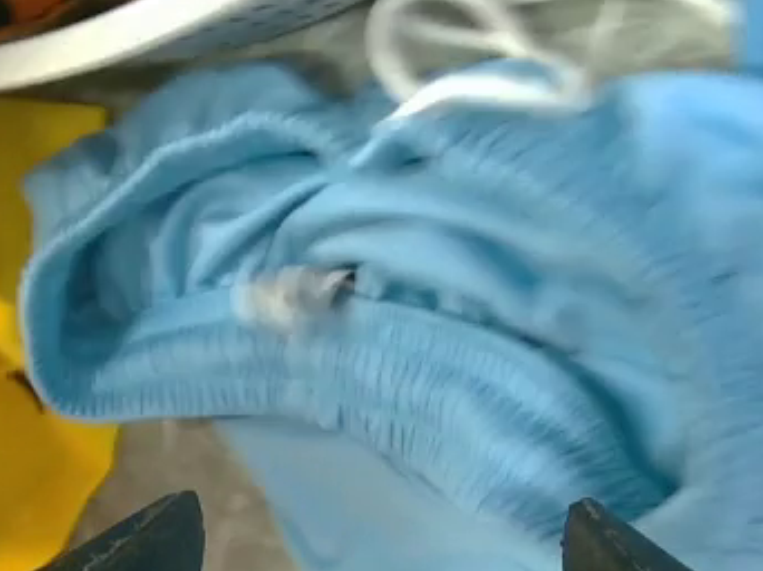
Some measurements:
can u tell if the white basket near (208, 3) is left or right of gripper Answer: left
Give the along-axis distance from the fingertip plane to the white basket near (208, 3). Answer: 14.4 cm
